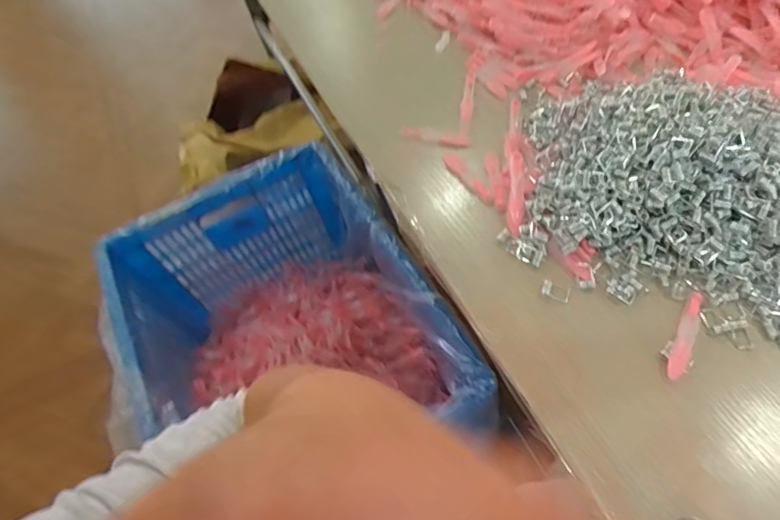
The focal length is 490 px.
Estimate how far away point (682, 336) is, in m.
0.384
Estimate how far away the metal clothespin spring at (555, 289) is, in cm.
41.8
